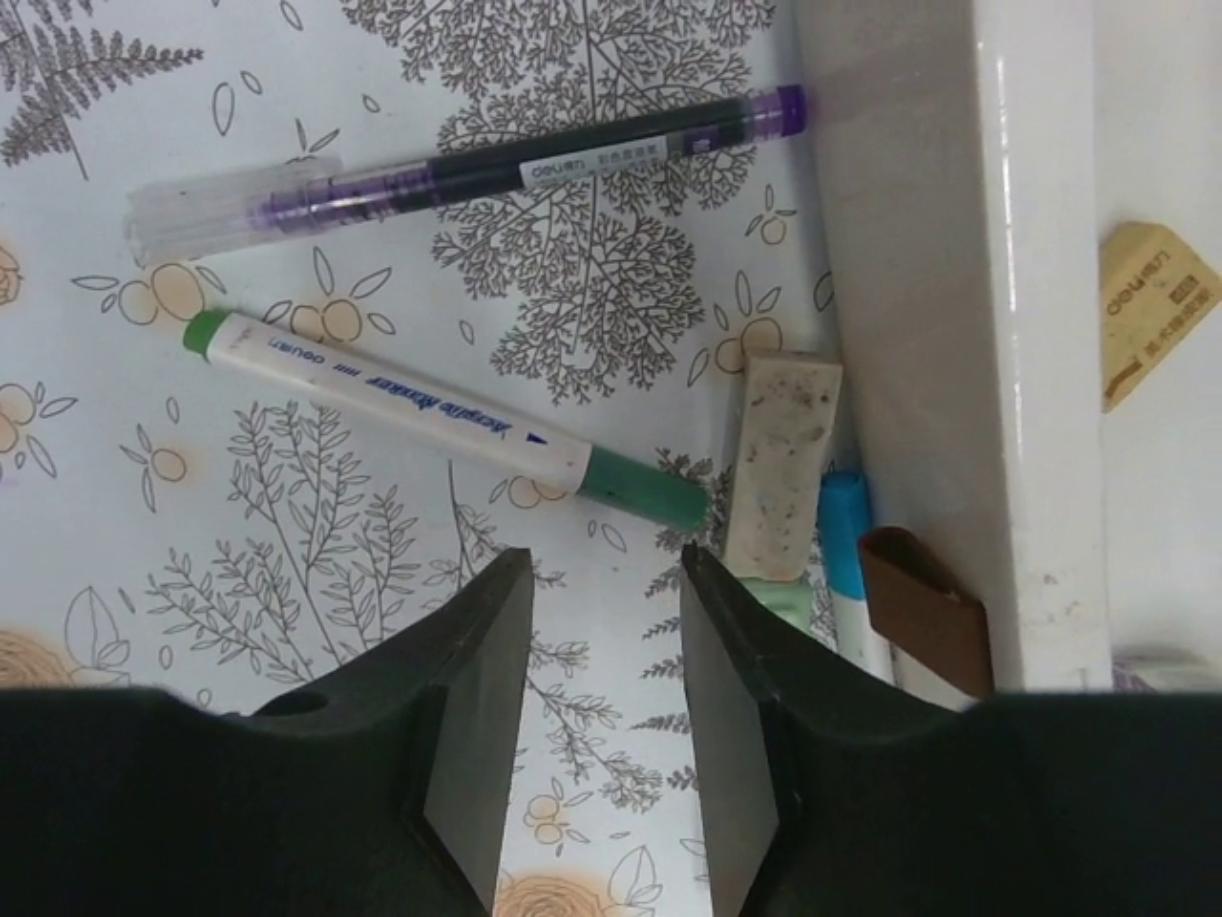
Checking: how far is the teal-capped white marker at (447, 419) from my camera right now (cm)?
Its depth is about 16.9 centimeters.
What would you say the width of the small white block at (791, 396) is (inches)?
I'd say 0.8 inches.
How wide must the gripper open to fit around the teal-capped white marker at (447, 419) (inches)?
0.5 inches or so.
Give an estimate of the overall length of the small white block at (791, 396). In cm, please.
It comes to about 5.4 centimeters.
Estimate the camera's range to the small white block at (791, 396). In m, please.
I'd say 0.165 meters.
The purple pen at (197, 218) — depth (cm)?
15.9 centimeters or so.
